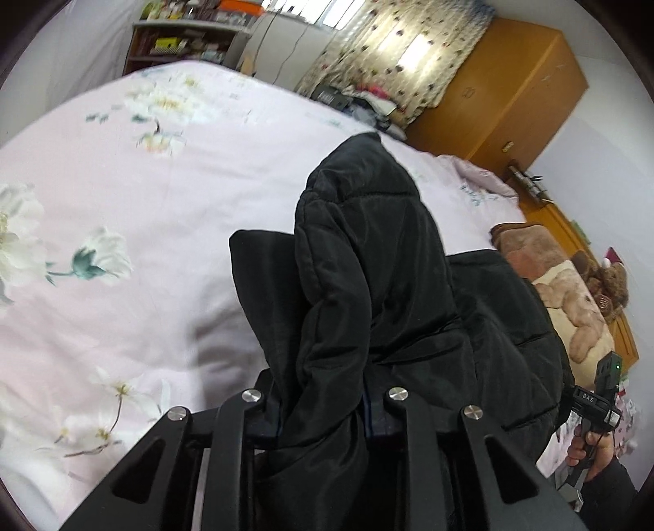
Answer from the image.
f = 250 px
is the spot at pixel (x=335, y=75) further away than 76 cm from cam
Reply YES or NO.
YES.
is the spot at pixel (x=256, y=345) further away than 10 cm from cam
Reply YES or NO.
YES.
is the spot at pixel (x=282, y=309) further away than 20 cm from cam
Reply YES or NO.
NO.
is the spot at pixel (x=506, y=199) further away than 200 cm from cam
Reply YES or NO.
NO.
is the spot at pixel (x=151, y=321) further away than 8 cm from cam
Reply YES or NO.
YES.
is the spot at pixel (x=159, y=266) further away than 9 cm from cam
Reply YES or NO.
YES.
